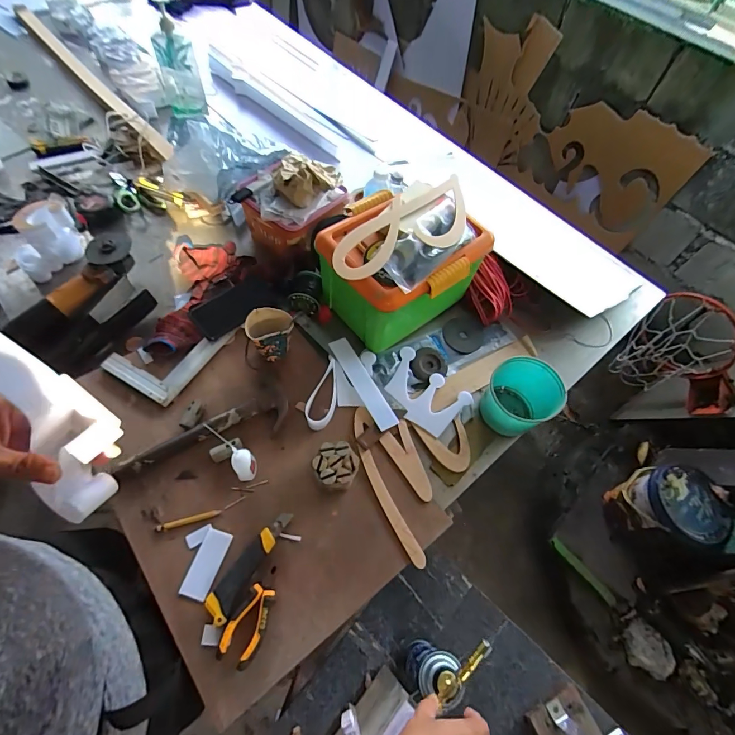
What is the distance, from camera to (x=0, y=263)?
82.1cm

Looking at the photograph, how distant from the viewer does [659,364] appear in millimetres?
1452

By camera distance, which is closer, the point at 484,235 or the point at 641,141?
the point at 484,235

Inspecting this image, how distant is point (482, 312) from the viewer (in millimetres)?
878

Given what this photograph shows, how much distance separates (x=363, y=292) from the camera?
658mm

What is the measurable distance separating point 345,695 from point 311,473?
384 mm

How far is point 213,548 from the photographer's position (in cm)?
60.3

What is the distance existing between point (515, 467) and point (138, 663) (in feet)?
4.416

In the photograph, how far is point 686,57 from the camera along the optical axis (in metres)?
1.256

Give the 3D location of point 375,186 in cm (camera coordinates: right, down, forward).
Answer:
(1.7, -37.3, 82.0)

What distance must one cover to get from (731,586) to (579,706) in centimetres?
74.3

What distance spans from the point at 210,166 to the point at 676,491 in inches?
56.44

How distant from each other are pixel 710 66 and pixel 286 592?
6.077ft

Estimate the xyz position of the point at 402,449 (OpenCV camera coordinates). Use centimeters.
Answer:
(6.3, 14.6, 70.8)

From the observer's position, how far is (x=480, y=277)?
0.865 m

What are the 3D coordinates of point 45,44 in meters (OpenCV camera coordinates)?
(-0.959, -0.961, 1.185)

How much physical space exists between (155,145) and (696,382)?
1.808m

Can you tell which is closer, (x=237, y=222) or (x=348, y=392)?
(x=348, y=392)

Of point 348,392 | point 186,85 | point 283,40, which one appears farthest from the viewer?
point 283,40

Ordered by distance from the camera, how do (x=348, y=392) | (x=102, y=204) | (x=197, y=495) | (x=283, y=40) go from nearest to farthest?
(x=197, y=495)
(x=348, y=392)
(x=102, y=204)
(x=283, y=40)

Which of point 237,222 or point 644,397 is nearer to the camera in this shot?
point 237,222

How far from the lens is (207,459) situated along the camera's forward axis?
0.668 m

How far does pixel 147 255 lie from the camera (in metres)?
0.896
